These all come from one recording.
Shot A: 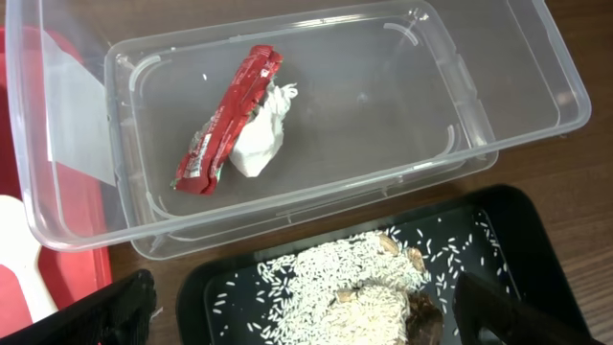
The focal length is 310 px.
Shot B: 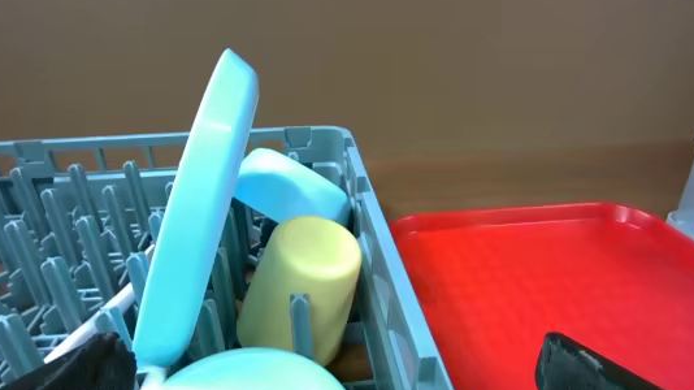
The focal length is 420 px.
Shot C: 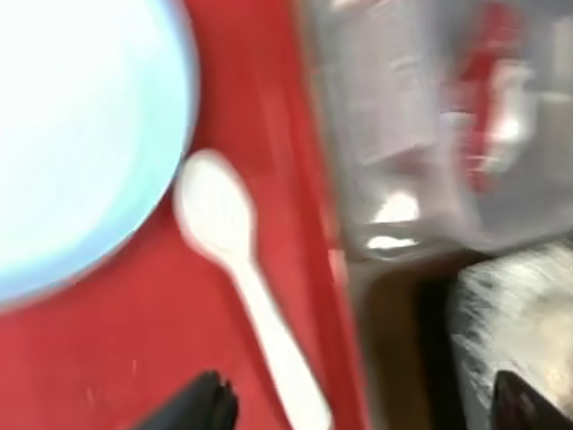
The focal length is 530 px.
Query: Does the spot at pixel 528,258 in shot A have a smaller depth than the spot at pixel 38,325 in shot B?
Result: yes
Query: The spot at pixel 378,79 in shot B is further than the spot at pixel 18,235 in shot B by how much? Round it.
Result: about 27 centimetres
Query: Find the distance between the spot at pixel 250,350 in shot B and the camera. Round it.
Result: about 19 centimetres
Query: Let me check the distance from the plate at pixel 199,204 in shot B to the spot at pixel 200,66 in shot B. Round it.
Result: about 43 centimetres
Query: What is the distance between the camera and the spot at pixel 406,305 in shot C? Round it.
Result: about 31 centimetres
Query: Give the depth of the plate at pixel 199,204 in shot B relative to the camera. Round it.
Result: about 17 centimetres
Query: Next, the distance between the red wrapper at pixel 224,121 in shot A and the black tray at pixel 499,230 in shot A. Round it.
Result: about 24 centimetres
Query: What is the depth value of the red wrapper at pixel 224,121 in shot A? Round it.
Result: about 22 centimetres
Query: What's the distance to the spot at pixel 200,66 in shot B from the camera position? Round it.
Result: about 54 centimetres
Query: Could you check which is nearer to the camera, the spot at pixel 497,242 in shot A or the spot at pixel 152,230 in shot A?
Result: the spot at pixel 152,230 in shot A
